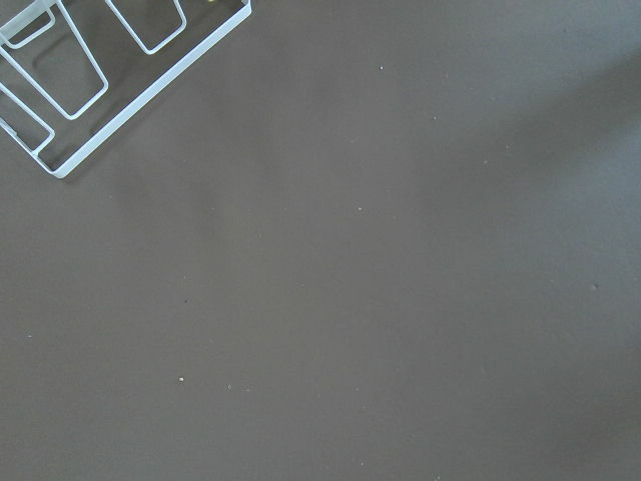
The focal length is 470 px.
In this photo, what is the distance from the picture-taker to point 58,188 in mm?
389

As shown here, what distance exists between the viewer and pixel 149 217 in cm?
38.9

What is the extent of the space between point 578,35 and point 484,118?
5.12 inches

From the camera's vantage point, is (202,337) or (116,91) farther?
(116,91)

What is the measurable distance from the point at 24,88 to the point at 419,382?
41.7 cm

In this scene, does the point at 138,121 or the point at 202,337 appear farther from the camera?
the point at 138,121

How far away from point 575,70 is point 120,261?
442 millimetres

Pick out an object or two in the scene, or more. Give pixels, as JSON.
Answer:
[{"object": "wire rack", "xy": [91, 70]}]

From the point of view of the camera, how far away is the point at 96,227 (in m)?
0.386

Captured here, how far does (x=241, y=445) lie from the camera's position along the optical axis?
0.366m

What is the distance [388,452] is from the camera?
372 millimetres

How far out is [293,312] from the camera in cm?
38.4

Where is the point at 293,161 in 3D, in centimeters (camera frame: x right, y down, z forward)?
(-2.3, -7.1, 40.4)

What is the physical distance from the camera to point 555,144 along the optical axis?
16.59 inches

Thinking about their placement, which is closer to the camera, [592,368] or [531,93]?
[592,368]

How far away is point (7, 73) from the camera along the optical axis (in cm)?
40.0

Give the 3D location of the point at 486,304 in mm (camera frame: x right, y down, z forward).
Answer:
(140, 52, 395)

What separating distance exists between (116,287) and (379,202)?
22.9 cm
